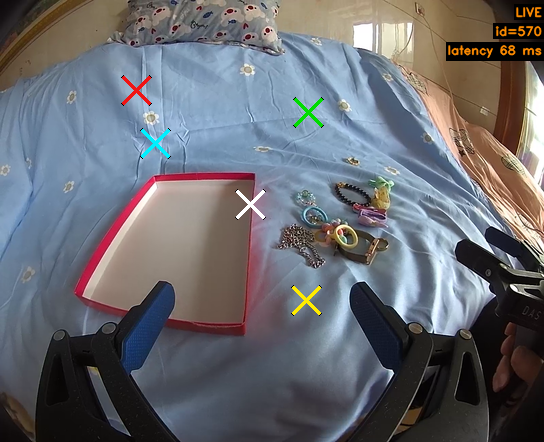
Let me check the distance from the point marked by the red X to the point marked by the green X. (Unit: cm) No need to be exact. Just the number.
51
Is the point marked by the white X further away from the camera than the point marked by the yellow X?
yep
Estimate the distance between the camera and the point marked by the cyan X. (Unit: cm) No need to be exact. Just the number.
49
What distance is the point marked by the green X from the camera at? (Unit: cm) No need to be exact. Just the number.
56
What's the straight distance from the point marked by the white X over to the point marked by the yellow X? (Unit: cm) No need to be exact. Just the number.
19
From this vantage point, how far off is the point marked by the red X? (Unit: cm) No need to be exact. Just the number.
43
